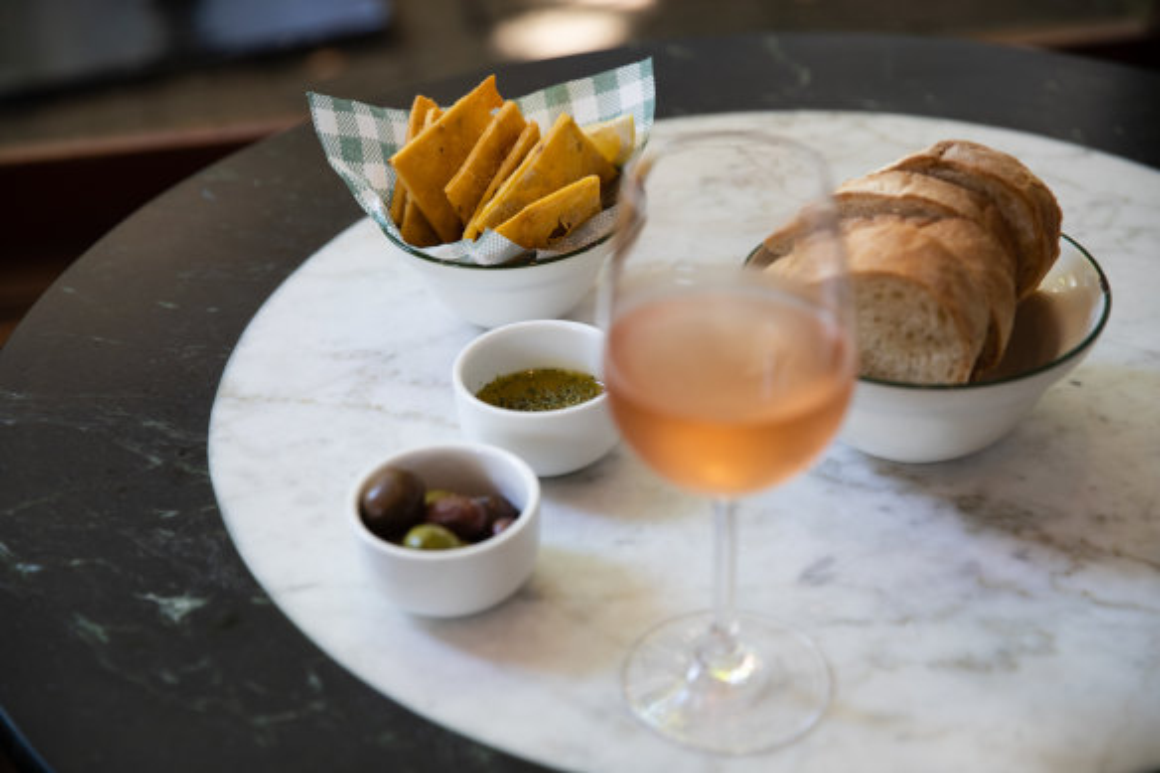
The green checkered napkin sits 38 inches from the camera.
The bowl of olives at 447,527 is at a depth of 29 inches.
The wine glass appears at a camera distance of 25 inches.
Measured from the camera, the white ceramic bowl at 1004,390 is 30 inches away.
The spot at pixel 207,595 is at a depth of 30 inches.
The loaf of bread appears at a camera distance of 31 inches.
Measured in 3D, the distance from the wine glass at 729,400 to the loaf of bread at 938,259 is 7 inches.
